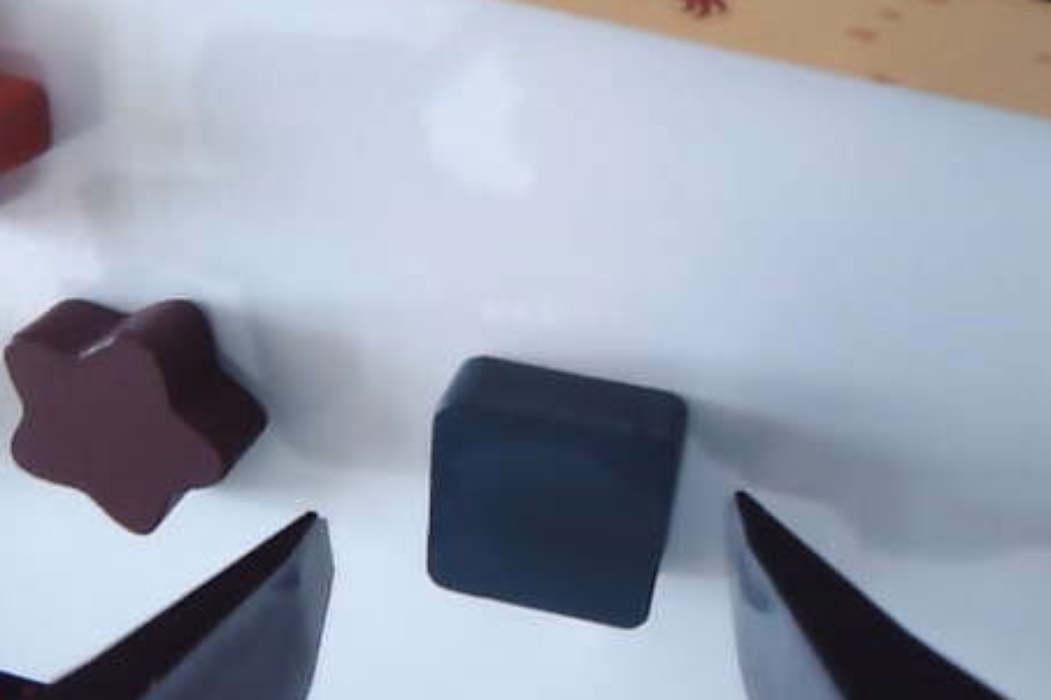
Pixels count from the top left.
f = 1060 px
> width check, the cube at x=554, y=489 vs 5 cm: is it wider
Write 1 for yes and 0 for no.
0
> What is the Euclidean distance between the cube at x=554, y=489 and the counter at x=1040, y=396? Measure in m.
0.062 m
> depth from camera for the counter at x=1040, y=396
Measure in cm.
13.1 cm
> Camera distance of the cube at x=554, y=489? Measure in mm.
137 mm
